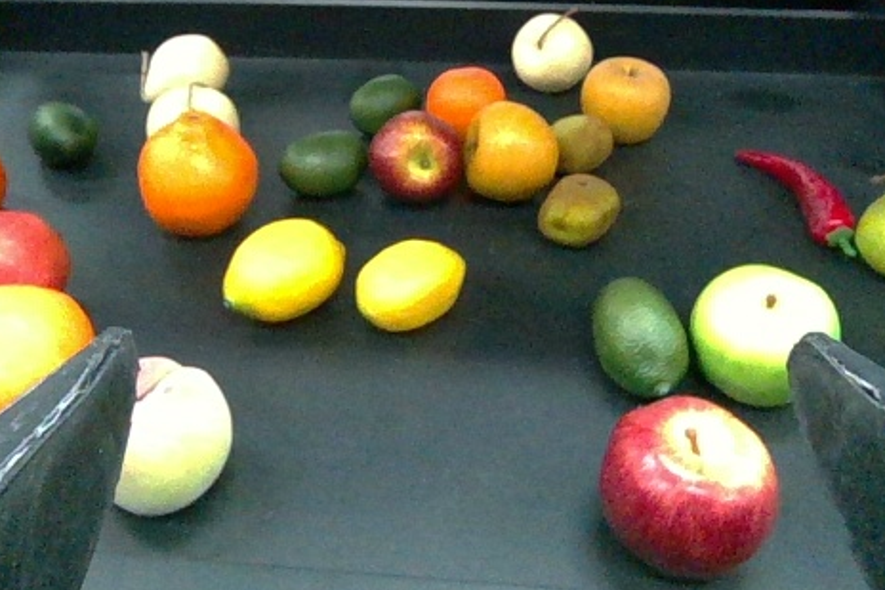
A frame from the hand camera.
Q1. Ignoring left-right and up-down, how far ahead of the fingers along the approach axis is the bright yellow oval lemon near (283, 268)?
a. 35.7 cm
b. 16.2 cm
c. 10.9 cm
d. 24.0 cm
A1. a. 35.7 cm

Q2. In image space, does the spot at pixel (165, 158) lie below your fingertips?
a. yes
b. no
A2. b. no

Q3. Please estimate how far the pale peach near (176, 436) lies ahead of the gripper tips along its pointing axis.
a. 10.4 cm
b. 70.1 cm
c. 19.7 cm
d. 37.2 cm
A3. c. 19.7 cm

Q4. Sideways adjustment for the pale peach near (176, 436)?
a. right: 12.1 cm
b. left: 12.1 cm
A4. b. left: 12.1 cm

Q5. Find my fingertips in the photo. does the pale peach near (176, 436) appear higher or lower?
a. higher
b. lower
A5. b. lower

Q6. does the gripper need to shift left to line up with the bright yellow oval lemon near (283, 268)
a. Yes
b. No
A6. a. Yes

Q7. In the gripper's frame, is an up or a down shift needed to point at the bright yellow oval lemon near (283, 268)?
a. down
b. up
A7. a. down

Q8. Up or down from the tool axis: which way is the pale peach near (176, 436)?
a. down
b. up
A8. a. down

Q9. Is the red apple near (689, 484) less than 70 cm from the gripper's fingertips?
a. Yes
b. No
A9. a. Yes

